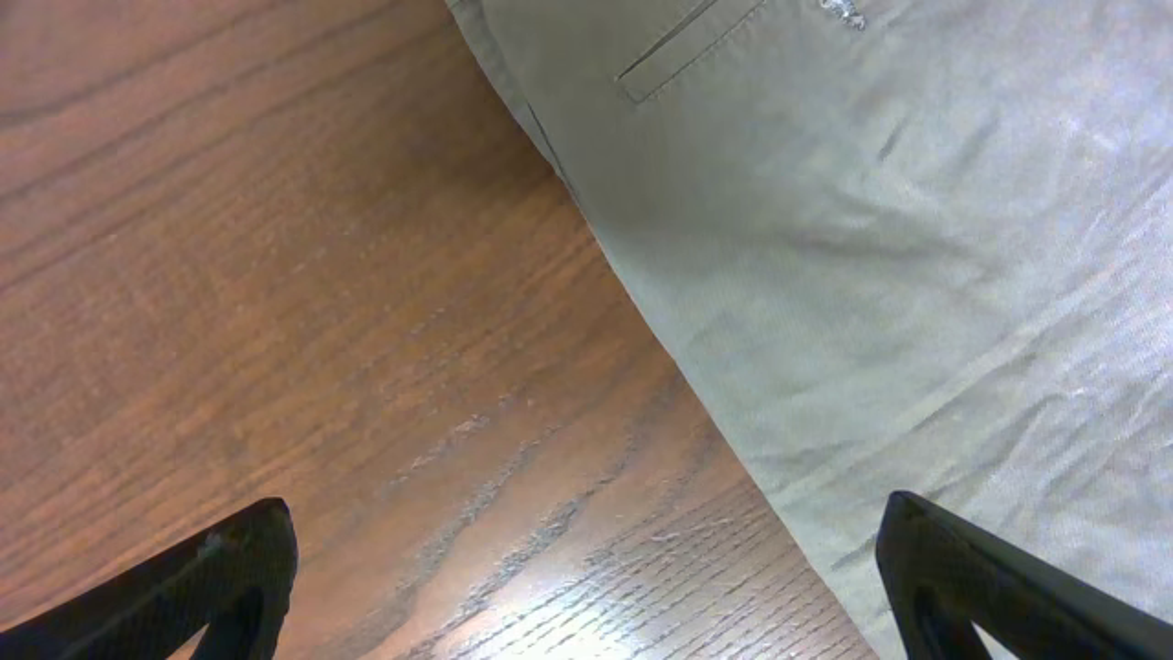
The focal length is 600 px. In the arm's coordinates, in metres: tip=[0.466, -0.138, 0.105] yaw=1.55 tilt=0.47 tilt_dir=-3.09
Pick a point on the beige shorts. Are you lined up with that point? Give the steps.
Beige shorts: pixel (917, 239)
Where the gripper would land: (593, 442)
Offset right in the picture ≈ 0.101 m
Offset up in the picture ≈ 0.068 m
Picture right, in the arm's axes = (cos(yaw), sin(yaw)) = (cos(1.55), sin(1.55)) = (0.021, 1.000)
Picture up, in the arm's axes = (-sin(yaw), cos(yaw)) = (-1.000, 0.021)
Move = offset right × picture right + offset up × picture up = 0.101 × (0.021, 1.000) + 0.068 × (-1.000, 0.021) = (-0.066, 0.102) m
Target = tip + move = (0.466, -0.138) + (-0.066, 0.102) = (0.400, -0.036) m
Length of the move = √((-0.066)² + 0.102²) = 0.121 m
Lined up (within 0.02 m)? 0.121 ≥ 0.02, so no
